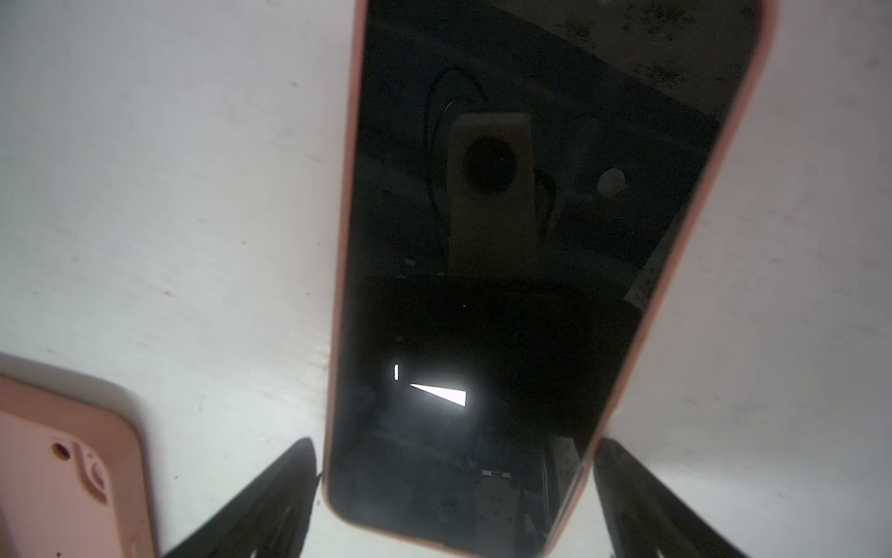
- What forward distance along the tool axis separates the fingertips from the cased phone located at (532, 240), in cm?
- 1.2 cm.
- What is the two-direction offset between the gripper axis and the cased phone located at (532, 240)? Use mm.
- 20 mm to the right / 60 mm up.
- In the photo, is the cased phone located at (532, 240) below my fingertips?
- No.
